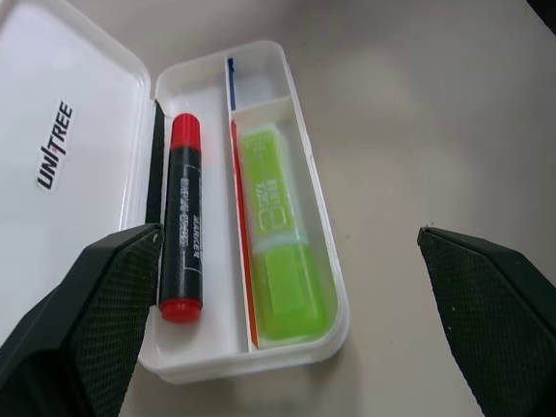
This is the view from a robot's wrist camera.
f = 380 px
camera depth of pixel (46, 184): 5.9 inches.
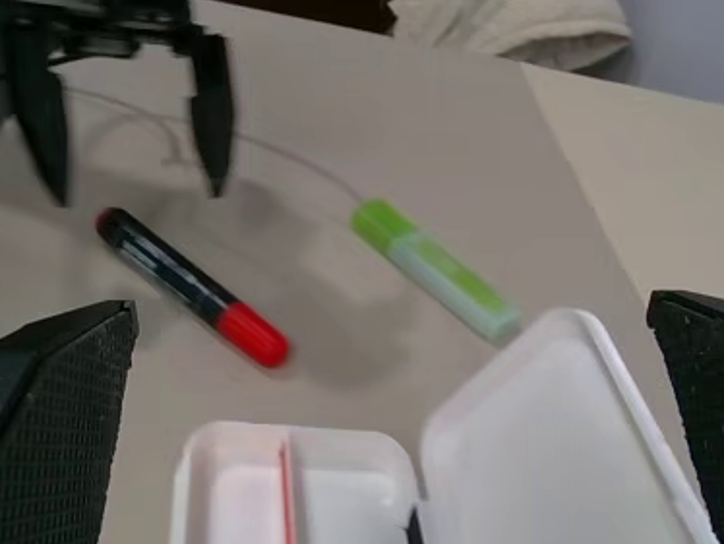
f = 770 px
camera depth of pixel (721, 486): 3.4 inches.
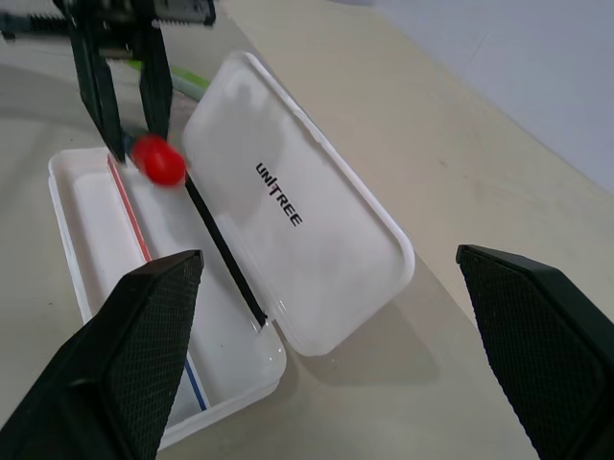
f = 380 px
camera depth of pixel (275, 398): 8.2 inches.
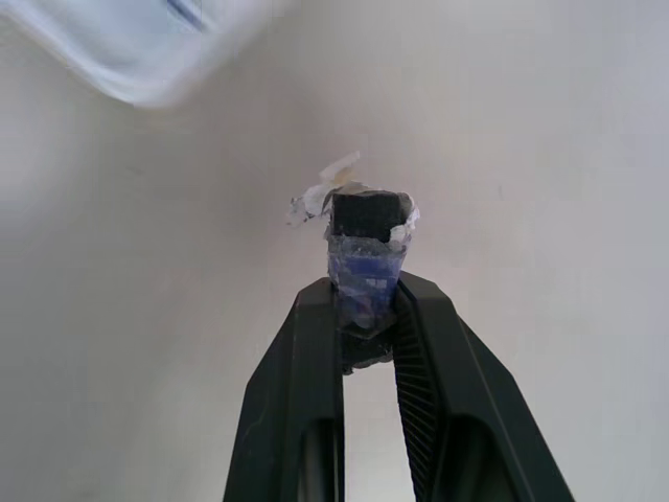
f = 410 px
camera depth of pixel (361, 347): 3.4 inches.
